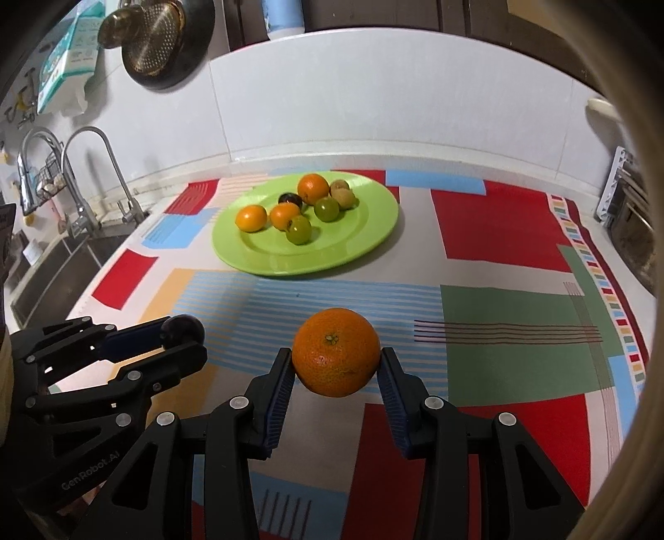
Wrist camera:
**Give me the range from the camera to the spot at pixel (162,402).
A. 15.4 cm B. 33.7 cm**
A

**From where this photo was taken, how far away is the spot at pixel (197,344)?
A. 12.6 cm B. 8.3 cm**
A

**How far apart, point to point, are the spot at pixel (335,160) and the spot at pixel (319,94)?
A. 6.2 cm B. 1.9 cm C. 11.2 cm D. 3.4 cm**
C

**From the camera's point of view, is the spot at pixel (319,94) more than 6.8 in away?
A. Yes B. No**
A

